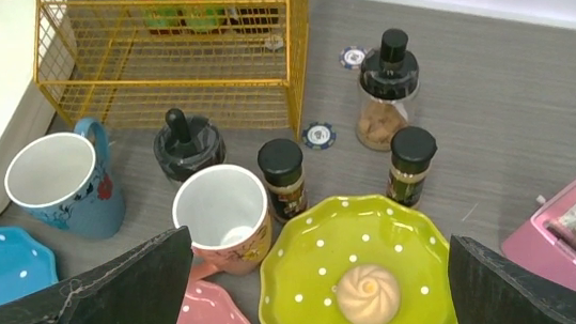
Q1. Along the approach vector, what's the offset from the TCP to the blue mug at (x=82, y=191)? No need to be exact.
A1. 18 centimetres forward.

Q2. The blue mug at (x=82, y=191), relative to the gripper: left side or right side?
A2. Confirmed: left.

